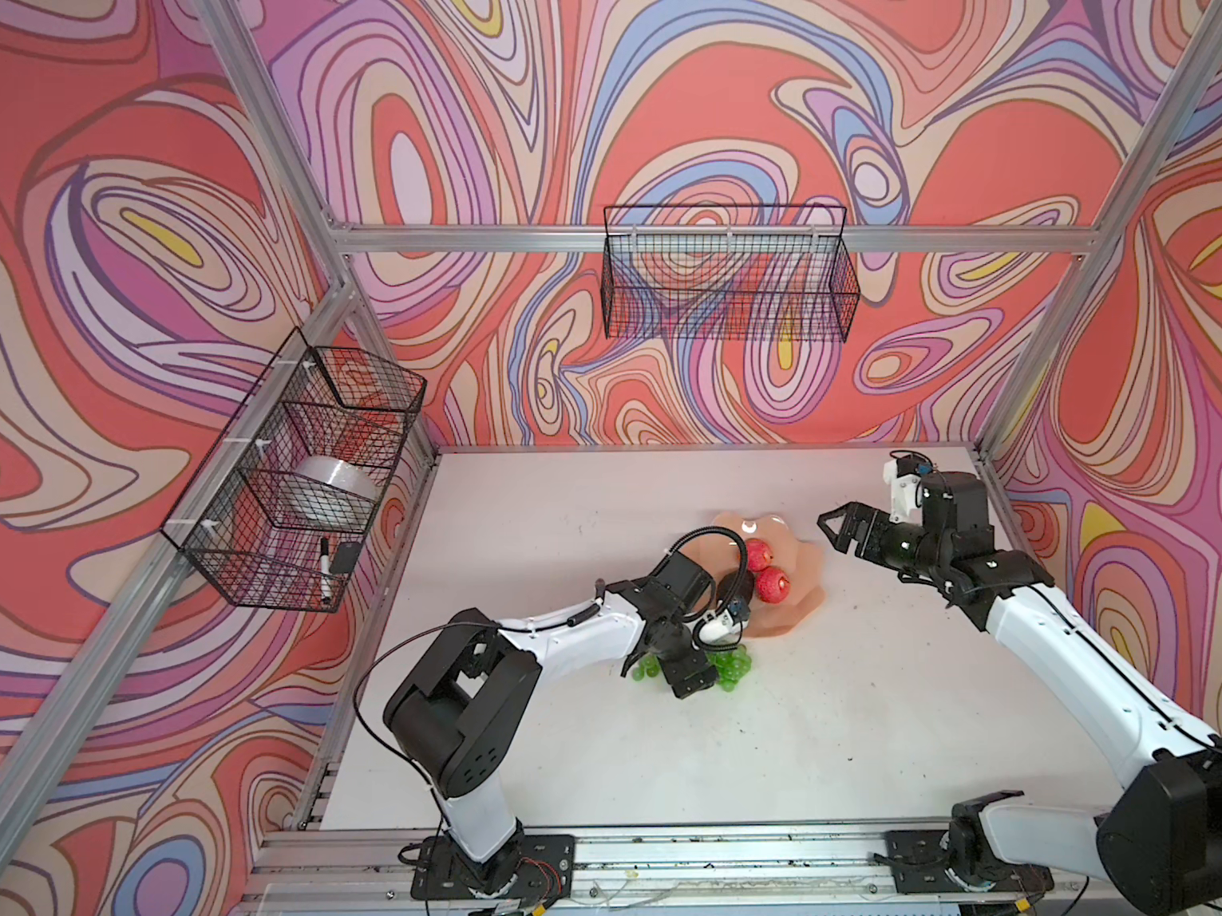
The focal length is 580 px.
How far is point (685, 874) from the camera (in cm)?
75.1
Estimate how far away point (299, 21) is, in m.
0.72
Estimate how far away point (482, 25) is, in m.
0.74
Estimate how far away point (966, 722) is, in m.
0.90
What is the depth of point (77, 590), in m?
0.54
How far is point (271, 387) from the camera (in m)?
0.77
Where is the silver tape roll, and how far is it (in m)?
(356, 484), 0.745 m
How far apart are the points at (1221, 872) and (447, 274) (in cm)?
116.0
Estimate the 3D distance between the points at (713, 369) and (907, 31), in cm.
57.0
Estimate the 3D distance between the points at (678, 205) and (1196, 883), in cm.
96.6
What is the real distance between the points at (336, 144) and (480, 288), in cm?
26.5
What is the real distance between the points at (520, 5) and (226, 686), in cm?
91.9
